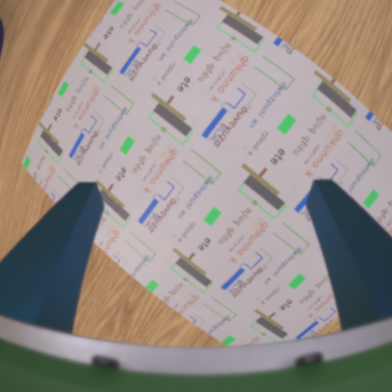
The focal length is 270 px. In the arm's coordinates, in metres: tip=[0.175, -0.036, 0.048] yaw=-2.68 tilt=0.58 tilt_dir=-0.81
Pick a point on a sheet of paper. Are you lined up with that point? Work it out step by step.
Sheet of paper: at (217, 160)
Spot straight below the gripper: (230, 167)
Error right in the picture ≈ -0.009 m
Error up in the picture ≈ 0.004 m
Picture right, in the arm's axes = (cos(yaw), sin(yaw)) = (cos(-2.68), sin(-2.68)) = (-0.895, -0.445)
Picture up, in the arm's axes = (-sin(yaw), cos(yaw)) = (0.445, -0.895)
Move = error right × picture right + error up × picture up = -0.009 × (-0.895, -0.445) + 0.004 × (0.445, -0.895) = (0.010, 0.000) m
Goal = tip + move = (0.175, -0.036) + (0.010, 0.000) = (0.185, -0.036) m
Length of the move = √(0.010² + 0.000²) = 0.010 m
Lined up (within 0.02 m)? 0.010 < 0.02, so yes
